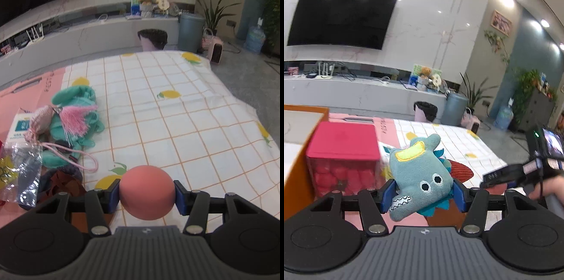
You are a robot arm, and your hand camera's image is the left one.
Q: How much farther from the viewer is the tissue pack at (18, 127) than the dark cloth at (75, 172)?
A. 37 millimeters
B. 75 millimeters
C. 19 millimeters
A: A. 37 millimeters
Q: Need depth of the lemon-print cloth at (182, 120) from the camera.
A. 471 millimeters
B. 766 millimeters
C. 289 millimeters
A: C. 289 millimeters
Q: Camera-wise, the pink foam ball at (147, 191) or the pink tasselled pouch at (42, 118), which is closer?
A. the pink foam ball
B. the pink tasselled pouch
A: A. the pink foam ball
